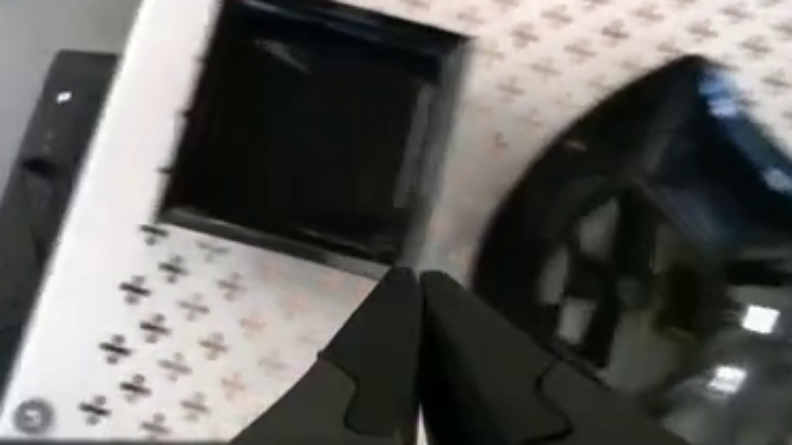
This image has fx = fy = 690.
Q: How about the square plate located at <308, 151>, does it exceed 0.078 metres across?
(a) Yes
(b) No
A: (b)
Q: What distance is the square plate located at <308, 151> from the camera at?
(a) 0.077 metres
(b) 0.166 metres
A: (b)
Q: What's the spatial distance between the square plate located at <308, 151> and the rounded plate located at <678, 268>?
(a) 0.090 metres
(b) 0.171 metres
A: (a)
